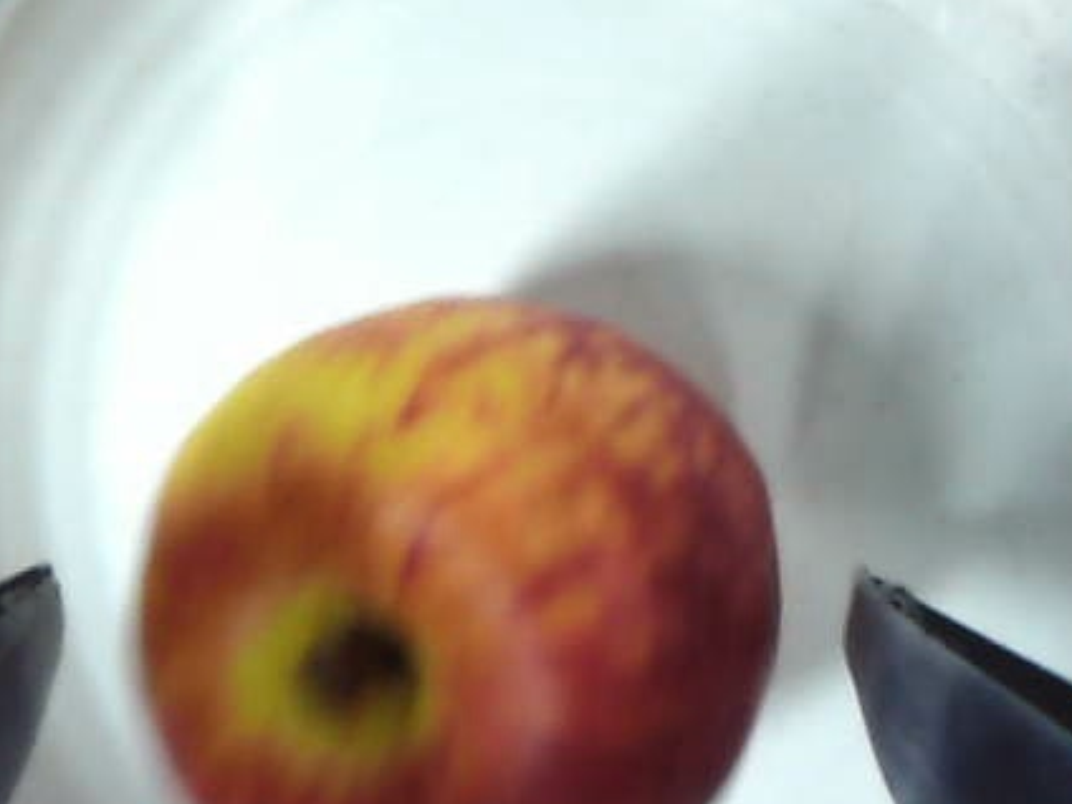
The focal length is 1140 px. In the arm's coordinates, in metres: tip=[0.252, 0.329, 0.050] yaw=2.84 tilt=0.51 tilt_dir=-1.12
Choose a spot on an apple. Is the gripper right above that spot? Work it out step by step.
Apple: at (461, 613)
Spot straight below the gripper: (479, 598)
Offset right in the image ≈ 0.009 m
Offset up in the image ≈ 0.004 m
Image right, in the arm's axes = (cos(yaw), sin(yaw)) = (cos(2.84), sin(2.84)) = (-0.955, 0.297)
Image up, in the arm's axes = (-sin(yaw), cos(yaw)) = (-0.297, -0.955)
Move = offset right × image right + offset up × image up = 0.009 × (-0.955, 0.297) + 0.004 × (-0.297, -0.955) = (-0.010, -0.001) m
New position = tip + move = (0.252, 0.329) + (-0.010, -0.001) = (0.242, 0.328) m
Length of the move = √((-0.010)² + (-0.001)²) = 0.010 m
Lined up (within 0.02 m)? 0.010 < 0.02, so yes
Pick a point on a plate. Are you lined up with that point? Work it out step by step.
Plate: at (413, 79)
Spot straight below the gripper: (479, 598)
Offset right in the image ≈ -0.022 m
Offset up in the image ≈ 0.070 m
Image right, in the arm's axes = (cos(yaw), sin(yaw)) = (cos(2.84), sin(2.84)) = (-0.955, 0.297)
Image up, in the arm's axes = (-sin(yaw), cos(yaw)) = (-0.297, -0.955)
Move = offset right × image right + offset up × image up = -0.022 × (-0.955, 0.297) + 0.070 × (-0.297, -0.955) = (0.000, -0.073) m
New position = tip + move = (0.252, 0.329) + (0.000, -0.073) = (0.252, 0.256) m
Length of the move = √(0.000² + (-0.073)²) = 0.073 m
Lined up (within 0.02 m)? 0.073 ≥ 0.02, so no
